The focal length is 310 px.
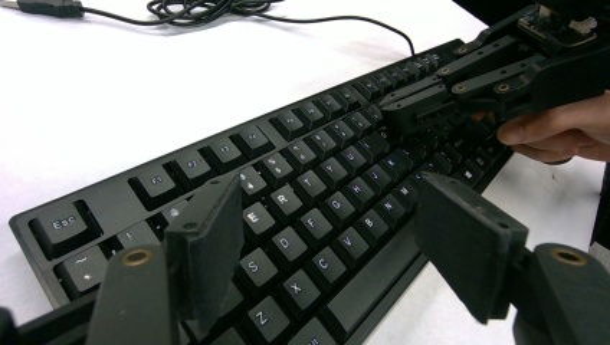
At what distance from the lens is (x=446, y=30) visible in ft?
1.372

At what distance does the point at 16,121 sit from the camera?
0.162 m

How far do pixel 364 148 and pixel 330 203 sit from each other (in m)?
0.053

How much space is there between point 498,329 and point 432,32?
1.159 ft

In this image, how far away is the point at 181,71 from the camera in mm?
223

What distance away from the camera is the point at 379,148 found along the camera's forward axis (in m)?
0.207

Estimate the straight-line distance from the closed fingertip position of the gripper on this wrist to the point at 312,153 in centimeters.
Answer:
7.4

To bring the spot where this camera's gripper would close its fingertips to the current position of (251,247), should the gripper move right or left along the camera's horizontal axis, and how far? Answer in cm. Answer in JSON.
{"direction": "left", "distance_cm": 3.5}

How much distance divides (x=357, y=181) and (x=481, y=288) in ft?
0.371

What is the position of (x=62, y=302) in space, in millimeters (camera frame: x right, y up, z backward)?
(-87, -47, -111)

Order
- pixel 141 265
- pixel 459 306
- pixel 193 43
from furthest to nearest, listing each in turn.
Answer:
pixel 193 43
pixel 459 306
pixel 141 265

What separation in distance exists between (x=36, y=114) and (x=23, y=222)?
0.079 meters

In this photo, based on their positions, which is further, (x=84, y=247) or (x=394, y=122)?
(x=394, y=122)

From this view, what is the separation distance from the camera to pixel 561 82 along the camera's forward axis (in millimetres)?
166

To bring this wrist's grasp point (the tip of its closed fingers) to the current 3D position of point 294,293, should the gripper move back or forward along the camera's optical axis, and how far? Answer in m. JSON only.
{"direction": "forward", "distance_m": 0.023}

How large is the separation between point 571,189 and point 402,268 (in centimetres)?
24.5

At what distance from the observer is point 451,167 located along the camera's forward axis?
224 mm

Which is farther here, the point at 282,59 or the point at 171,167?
the point at 282,59

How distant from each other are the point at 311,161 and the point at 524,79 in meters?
0.125

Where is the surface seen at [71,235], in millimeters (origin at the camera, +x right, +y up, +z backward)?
(-91, -24, -120)

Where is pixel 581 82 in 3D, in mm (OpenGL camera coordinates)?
(148, 48, -165)

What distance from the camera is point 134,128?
18.2 centimetres

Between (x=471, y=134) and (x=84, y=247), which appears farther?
(x=471, y=134)

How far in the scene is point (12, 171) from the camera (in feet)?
0.483

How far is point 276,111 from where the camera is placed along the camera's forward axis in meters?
0.200

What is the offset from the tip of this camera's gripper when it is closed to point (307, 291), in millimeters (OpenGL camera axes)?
(-9, -45, -26)

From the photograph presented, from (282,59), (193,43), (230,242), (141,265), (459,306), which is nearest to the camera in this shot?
(141,265)
